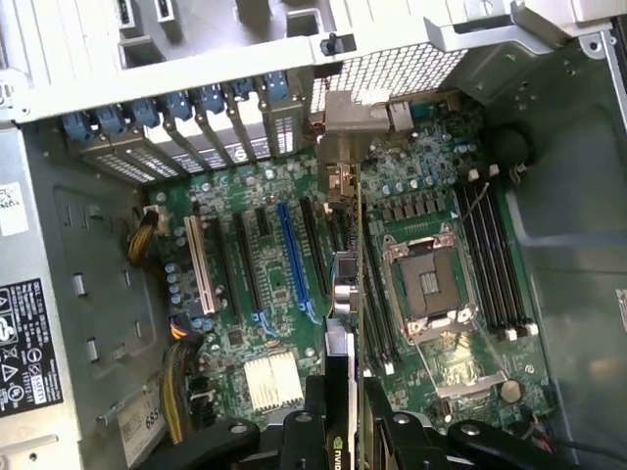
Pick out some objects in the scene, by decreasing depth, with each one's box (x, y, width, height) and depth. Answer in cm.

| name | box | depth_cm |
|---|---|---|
| green motherboard | [150, 105, 401, 323] | 35.9 |
| computer processor | [383, 223, 93, 116] | 35.3 |
| black yellow cable bundle | [127, 211, 33, 55] | 27.8 |
| black yellow cable bundle | [160, 332, 44, 112] | 26.3 |

